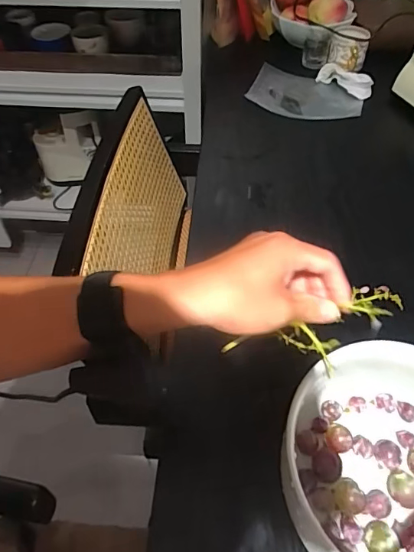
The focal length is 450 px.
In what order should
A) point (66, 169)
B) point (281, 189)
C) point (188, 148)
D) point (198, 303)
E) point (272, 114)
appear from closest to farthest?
point (198, 303) < point (281, 189) < point (272, 114) < point (188, 148) < point (66, 169)

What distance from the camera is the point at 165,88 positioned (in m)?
0.91

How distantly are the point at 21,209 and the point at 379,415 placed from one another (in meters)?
1.11

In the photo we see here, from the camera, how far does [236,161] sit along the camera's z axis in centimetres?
66.1

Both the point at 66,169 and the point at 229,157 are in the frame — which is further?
the point at 66,169

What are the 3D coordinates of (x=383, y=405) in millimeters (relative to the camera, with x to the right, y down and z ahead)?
(157, 110, 420)

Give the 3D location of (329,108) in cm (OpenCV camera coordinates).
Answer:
(21.6, -29.9, 75.1)

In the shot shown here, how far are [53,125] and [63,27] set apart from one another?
0.31 meters

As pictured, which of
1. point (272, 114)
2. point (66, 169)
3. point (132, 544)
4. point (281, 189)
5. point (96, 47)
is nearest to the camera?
point (132, 544)

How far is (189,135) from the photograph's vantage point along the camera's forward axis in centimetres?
100.7

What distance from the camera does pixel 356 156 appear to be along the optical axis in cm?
64.5

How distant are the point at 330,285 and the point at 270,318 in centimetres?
7.3

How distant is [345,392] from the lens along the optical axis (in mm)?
438

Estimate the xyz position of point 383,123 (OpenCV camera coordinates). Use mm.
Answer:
(292, -257, 709)

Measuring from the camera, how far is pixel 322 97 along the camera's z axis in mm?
777

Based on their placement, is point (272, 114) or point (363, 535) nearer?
point (363, 535)

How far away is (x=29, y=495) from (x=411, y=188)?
0.60m

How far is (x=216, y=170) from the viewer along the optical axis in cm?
64.6

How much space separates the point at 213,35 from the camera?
89.3 centimetres

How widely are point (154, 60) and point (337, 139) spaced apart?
1.620 feet

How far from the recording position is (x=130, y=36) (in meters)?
0.94

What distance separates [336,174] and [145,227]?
0.30 m

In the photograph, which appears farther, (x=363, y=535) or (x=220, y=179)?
(x=220, y=179)
